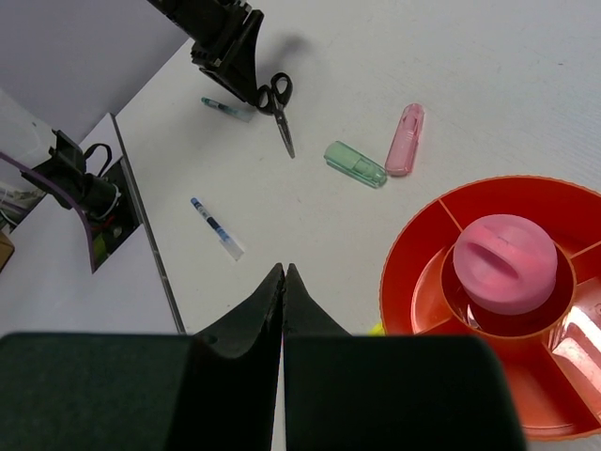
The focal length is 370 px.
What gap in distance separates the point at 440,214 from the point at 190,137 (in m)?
0.48

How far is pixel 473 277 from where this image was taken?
0.16 metres

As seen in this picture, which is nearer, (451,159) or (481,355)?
(481,355)

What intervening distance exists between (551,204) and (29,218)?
0.99 metres

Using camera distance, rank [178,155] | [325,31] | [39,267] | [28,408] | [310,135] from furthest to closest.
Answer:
1. [39,267]
2. [178,155]
3. [325,31]
4. [310,135]
5. [28,408]

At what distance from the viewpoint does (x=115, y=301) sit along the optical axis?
1.784 ft

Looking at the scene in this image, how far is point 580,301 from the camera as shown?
0.24 meters

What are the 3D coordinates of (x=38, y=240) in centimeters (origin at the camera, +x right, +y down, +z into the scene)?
(-55.5, 1.9, 76.8)

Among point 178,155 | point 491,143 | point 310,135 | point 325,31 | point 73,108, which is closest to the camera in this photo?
point 491,143

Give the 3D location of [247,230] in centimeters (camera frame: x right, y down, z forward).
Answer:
(-6.7, 0.0, 46.4)

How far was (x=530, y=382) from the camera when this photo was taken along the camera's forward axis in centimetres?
23.1

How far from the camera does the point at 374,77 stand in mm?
457

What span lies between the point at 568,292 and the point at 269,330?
0.528 ft

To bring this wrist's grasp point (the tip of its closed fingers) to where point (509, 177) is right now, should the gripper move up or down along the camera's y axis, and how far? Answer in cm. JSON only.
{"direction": "up", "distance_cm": 5.1}

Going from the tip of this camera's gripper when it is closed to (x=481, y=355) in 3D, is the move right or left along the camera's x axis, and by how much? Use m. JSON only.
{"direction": "right", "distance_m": 0.023}

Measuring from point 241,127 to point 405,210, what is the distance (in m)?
0.30

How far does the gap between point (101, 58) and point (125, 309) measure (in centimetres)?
55.5

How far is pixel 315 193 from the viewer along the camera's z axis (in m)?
0.43

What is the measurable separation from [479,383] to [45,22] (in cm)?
91.5

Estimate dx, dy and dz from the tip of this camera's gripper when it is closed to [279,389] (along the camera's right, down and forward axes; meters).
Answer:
(0.003, 0.005, -0.100)

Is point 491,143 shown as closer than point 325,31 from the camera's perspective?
Yes

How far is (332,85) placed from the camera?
0.49 metres

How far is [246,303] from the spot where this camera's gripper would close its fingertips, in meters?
0.05

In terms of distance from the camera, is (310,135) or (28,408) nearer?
(28,408)

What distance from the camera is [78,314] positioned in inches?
22.90

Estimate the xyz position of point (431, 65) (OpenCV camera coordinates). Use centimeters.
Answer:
(15.0, -19.0, 41.9)

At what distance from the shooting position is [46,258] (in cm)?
71.5
